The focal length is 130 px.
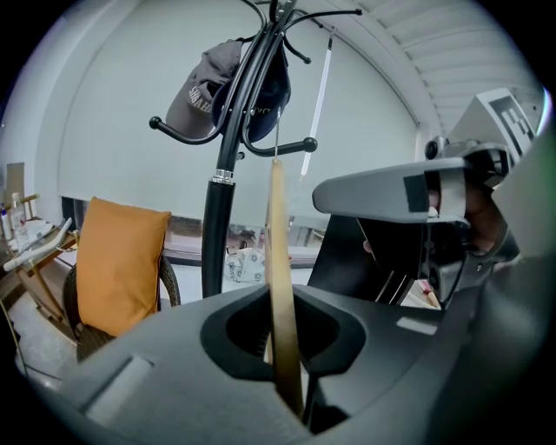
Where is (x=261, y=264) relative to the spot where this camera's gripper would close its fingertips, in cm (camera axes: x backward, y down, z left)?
(-65.1, 20.7, 10.9)

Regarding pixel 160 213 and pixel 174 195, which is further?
pixel 174 195

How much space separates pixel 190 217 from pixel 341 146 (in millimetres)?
1038

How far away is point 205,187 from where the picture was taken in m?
0.592

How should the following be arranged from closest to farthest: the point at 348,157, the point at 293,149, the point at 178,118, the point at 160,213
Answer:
the point at 293,149, the point at 178,118, the point at 160,213, the point at 348,157

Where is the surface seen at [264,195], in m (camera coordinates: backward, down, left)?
(-0.703, -0.144, 0.073)

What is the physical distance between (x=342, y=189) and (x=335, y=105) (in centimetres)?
104.3

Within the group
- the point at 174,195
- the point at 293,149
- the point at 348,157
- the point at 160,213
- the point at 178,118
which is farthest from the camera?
the point at 348,157

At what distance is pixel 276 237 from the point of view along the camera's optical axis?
0.104m

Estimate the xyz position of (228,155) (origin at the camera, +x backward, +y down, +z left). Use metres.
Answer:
(-0.201, -0.113, 0.085)

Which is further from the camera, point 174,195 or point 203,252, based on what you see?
point 174,195

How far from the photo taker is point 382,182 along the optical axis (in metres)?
0.063

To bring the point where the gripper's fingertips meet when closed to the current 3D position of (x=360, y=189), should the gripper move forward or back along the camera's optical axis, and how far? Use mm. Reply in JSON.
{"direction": "back", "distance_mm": 36}

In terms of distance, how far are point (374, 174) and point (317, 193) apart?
0.044 metres

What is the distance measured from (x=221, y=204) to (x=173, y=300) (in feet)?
1.386

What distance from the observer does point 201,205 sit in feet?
1.993

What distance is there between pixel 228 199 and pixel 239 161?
480 millimetres

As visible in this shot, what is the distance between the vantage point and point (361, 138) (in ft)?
2.695

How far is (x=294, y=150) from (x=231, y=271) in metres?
0.722

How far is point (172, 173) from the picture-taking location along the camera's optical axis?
0.521 meters

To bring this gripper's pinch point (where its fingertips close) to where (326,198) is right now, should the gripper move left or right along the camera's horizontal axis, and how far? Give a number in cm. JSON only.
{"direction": "right", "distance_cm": 2.9}

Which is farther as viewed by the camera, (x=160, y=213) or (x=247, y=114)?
(x=160, y=213)

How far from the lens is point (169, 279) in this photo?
14.84 inches

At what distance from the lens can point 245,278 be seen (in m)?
0.751

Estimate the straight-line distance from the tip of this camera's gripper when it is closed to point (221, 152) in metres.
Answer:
0.219

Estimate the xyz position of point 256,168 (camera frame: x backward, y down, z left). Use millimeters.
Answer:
(-650, -278, 110)

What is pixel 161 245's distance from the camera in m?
0.386
